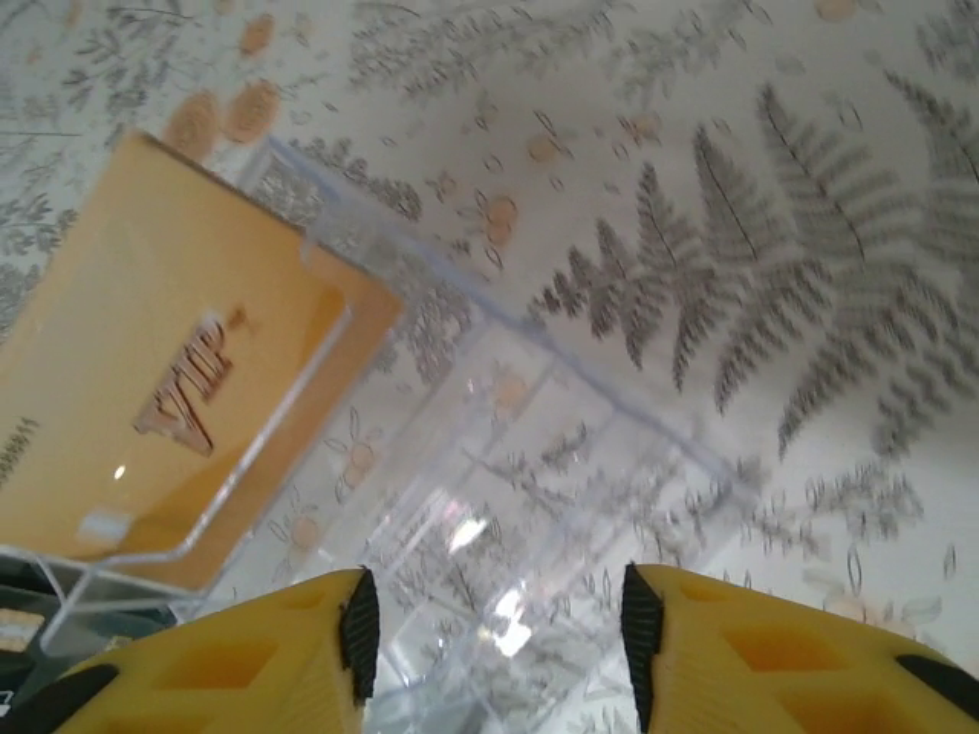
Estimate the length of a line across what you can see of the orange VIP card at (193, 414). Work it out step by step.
Actual size: about 5.8 cm
Opposite edges: (25, 309), (287, 473)
Size in the image = sqrt((287 - 25)^2 + (473 - 309)^2) = 309 px
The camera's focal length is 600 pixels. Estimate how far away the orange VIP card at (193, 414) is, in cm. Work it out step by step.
Distance from the camera = focal length * actual size / size in the image = 600 * 5.8 / 309 = 11.3 cm
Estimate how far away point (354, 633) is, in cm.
8.0
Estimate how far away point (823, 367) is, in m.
0.15
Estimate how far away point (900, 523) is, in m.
0.14
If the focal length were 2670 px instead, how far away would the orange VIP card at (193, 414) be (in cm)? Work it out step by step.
Distance from the camera = focal length * actual size / size in the image = 2670 * 5.8 / 309 = 50.1 cm
